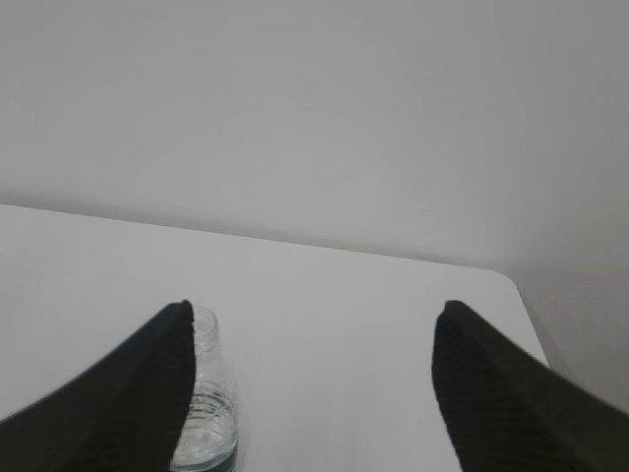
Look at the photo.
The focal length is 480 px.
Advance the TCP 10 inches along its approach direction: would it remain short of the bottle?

no

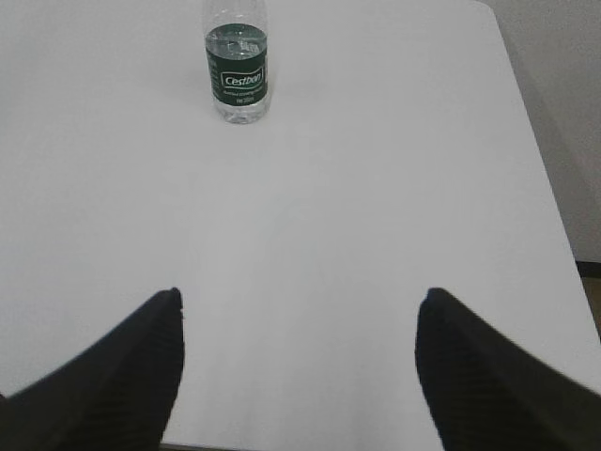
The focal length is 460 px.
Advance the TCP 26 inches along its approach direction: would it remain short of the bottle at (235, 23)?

no

